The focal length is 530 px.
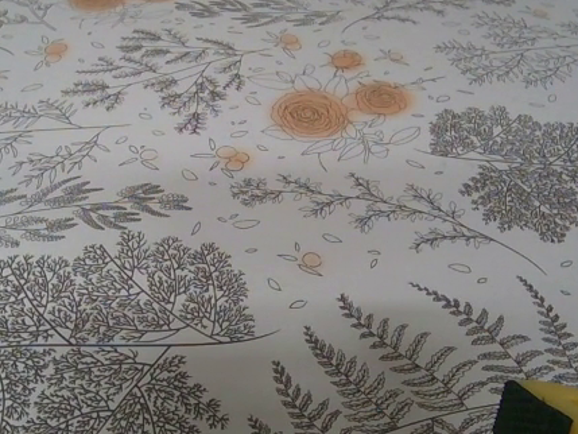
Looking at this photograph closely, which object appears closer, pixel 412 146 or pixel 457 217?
pixel 457 217

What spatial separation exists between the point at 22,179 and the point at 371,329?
0.542ft

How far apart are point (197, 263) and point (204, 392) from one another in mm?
53

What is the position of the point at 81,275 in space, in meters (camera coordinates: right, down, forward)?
(-0.081, 0.023, 0.199)

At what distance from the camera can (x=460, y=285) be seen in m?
0.211

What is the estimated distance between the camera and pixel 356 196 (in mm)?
238

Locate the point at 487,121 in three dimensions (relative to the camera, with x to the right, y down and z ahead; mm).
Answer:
(101, -49, 281)

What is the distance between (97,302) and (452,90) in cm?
21.6

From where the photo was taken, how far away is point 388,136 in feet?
0.875

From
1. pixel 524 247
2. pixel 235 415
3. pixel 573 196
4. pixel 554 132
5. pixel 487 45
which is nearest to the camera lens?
pixel 235 415

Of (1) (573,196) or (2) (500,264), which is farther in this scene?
(1) (573,196)

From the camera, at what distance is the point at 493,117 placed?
283mm

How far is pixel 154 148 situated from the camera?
248 mm

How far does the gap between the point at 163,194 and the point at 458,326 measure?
0.131 m

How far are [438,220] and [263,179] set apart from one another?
78mm

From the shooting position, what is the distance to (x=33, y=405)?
0.165m

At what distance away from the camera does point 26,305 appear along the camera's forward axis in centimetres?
18.8

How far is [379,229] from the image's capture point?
0.227 m

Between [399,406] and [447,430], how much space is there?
1.6cm

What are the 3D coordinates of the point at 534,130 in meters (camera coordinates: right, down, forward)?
(0.124, -0.044, 0.279)

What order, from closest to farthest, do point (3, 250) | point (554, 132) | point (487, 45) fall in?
point (3, 250), point (554, 132), point (487, 45)

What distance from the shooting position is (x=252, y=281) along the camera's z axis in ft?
0.669

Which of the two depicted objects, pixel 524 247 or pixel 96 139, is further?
pixel 96 139
